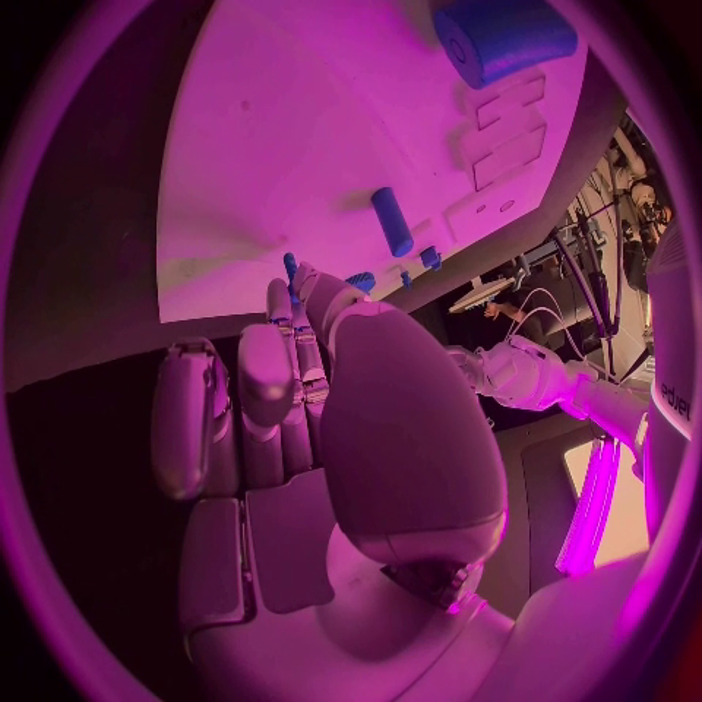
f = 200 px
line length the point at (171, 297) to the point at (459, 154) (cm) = 25
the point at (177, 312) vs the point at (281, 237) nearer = point at (281, 237)
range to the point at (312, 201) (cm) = 11
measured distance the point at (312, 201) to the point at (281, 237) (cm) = 3
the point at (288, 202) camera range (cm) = 10
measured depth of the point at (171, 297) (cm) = 13
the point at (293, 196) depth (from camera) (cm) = 10
